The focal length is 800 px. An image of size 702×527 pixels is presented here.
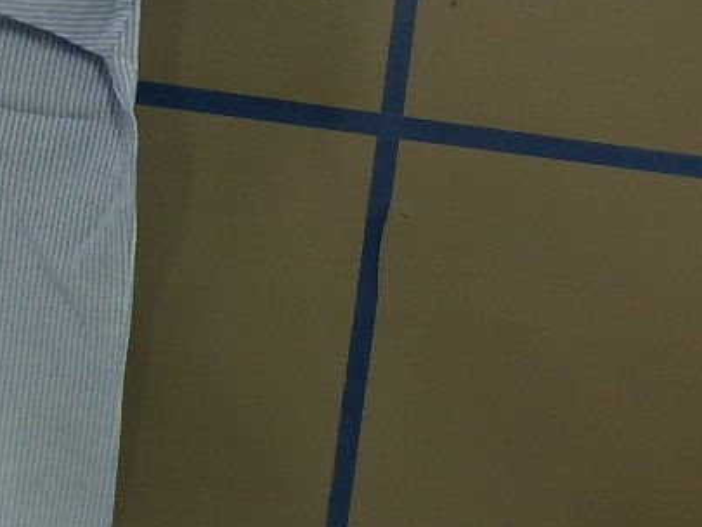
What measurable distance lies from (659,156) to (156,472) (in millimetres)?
262

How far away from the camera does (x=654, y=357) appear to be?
37.4 centimetres

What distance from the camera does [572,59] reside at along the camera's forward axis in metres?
0.355

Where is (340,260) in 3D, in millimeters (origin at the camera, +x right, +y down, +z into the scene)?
(-5, -1, 350)

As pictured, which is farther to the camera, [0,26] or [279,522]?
[279,522]

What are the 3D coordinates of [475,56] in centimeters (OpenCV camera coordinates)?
(5.5, -9.1, 34.9)

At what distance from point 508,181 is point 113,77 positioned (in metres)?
0.175

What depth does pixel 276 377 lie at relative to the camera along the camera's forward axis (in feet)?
1.152

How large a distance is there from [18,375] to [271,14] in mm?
185

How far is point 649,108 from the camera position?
1.188 feet

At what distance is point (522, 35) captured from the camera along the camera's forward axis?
1.151 feet

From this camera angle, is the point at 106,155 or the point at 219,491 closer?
the point at 106,155

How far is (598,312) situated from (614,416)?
0.159 feet

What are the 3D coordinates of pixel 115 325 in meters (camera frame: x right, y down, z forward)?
(-0.098, 0.026, 0.333)

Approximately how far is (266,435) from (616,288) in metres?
0.170

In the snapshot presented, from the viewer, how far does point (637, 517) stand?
1.250 feet

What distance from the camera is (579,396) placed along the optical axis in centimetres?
37.1

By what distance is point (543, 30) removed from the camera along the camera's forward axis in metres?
0.352

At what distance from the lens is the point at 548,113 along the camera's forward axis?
356mm

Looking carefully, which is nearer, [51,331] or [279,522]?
[51,331]

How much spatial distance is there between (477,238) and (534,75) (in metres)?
0.077
